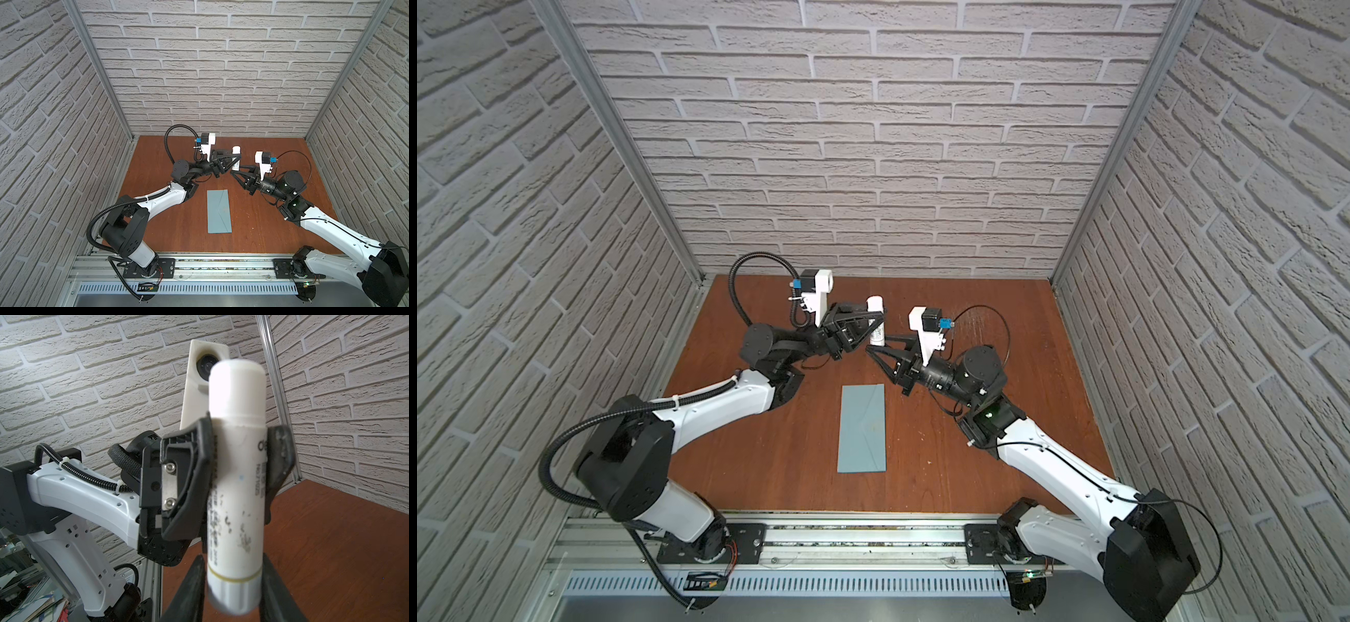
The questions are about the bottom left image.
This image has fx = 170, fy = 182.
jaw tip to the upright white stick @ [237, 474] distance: 58 millimetres
